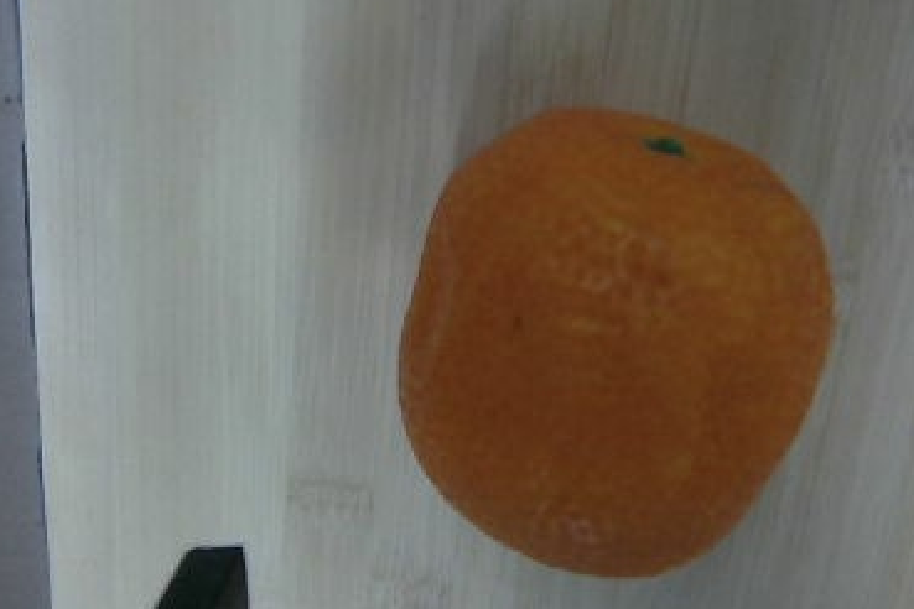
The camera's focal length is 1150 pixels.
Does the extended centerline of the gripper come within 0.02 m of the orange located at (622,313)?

no

